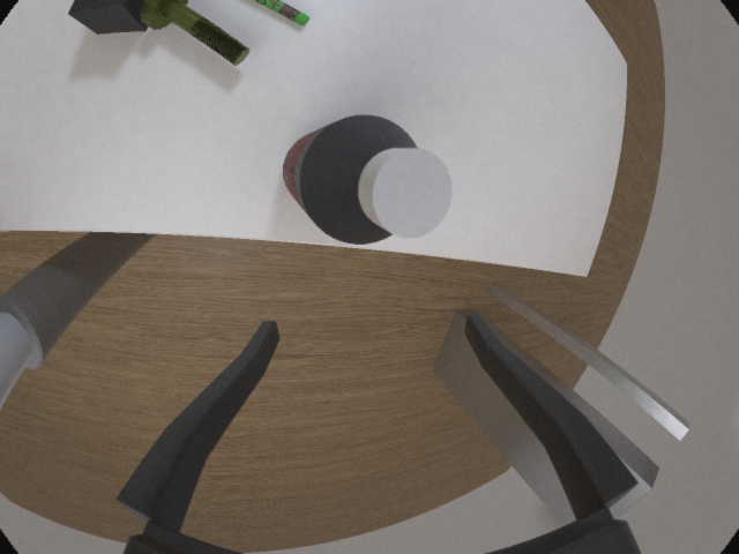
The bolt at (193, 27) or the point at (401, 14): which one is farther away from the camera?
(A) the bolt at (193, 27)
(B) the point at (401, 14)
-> B
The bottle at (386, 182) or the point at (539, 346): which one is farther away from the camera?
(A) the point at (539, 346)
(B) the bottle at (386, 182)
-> A
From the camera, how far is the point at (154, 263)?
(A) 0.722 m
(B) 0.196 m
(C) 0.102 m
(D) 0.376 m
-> A
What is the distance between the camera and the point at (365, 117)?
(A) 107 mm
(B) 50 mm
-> A
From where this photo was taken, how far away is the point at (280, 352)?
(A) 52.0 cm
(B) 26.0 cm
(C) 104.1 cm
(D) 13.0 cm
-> C
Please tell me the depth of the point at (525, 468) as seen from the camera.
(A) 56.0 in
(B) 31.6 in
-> B
